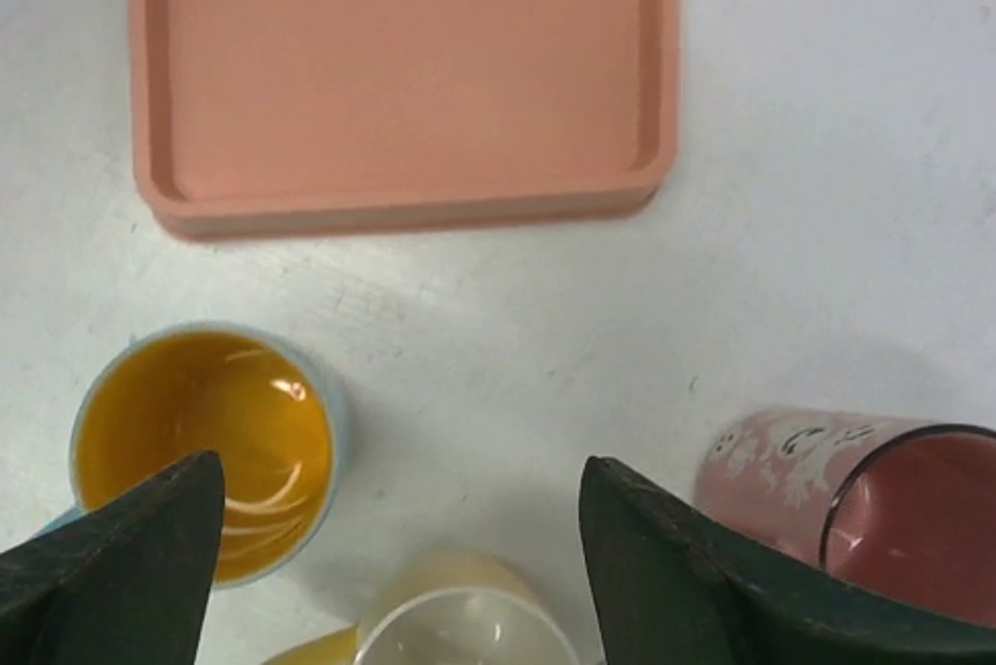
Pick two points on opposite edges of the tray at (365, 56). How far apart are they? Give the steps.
Physical span ≈ 22.7 cm
Edge pixels: (131, 61), (677, 61)
Span in the image = 677 − 131 = 546 px
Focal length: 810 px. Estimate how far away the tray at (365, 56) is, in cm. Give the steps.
Distance from the camera = focal length × physical span / span in the image = 810 × 22.7 / 546 = 33.7 cm
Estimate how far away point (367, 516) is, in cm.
36.7
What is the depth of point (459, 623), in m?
0.367
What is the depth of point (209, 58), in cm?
35.1
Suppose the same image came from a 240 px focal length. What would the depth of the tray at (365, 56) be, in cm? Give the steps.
Distance from the camera = focal length × physical span / span in the image = 240 × 22.7 / 546 = 10.0 cm
